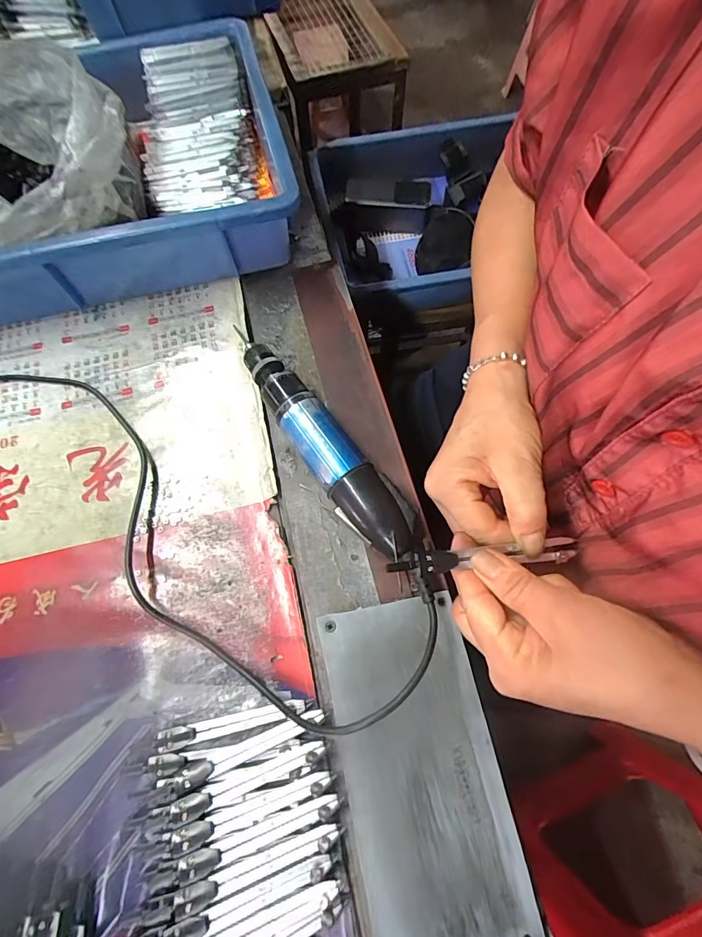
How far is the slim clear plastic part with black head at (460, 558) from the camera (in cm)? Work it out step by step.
Opposite edges: (385, 569), (576, 548)
Real span across the line of sight ≈ 11.4 cm
Span in the image = √((576 - 385)² + (569 - 548)²) = 192 px
Focal length ≈ 430 px
Depth = focal length × real span / span in the image = 430 × 11.4 / 192 = 25.5 cm
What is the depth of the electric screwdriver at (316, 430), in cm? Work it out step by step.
Opposite edges: (236, 328), (406, 555)
Real span across the line of sight ≈ 22.1 cm
Span in the image = √((406 - 236)² + (555 - 328)²) = 284 px
Depth = focal length × real span / span in the image = 430 × 22.1 / 284 = 33.5 cm
